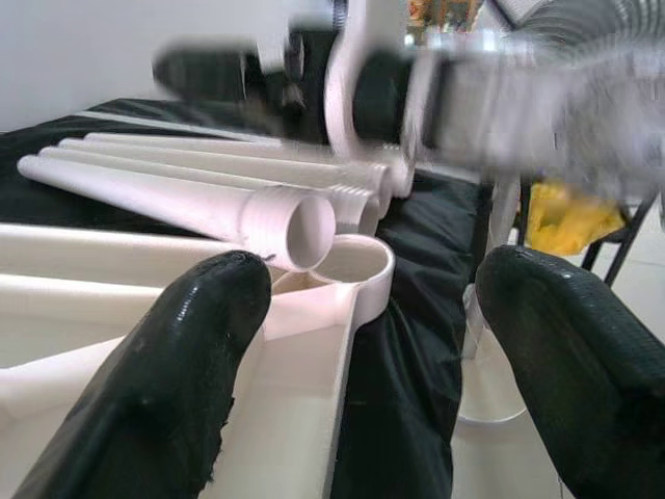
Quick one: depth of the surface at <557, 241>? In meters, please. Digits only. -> 0.876
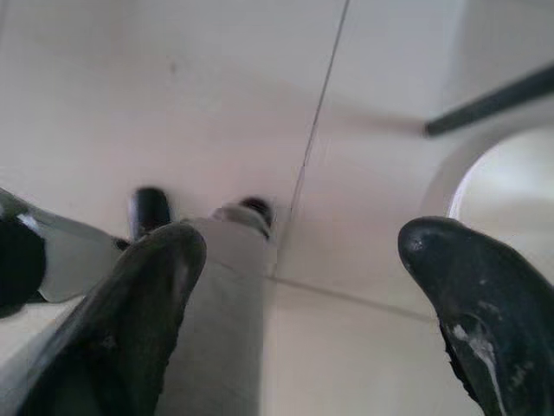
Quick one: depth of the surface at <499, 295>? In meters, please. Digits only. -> 0.064
